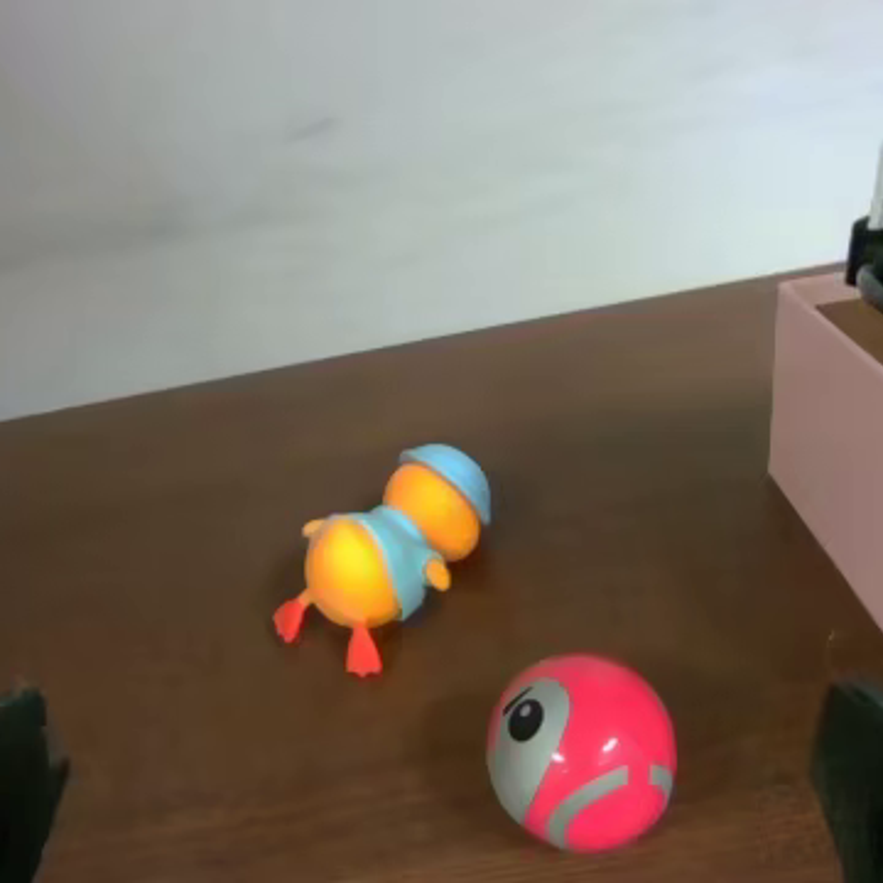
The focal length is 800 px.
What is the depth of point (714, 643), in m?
0.316
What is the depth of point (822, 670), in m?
0.295
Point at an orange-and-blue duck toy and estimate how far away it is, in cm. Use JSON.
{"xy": [378, 553], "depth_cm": 33.5}
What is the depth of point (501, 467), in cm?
45.5
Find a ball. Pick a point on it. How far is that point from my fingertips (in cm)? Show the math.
Where the fingertips would meet: at (437, 725), depth ≈ 9.5 cm
Ball: at (580, 744), depth ≈ 22.5 cm
Forward = object depth − fingertip depth = 22.5 − 9.5 = 13.0 cm
Right of the fingertips ≈ 3.9 cm
Down from the fingertips ≈ 5.1 cm
Total distance = √(forward² + right² + down²) = √(13.0² + 3.9² + 5.1²) = 14.5 cm
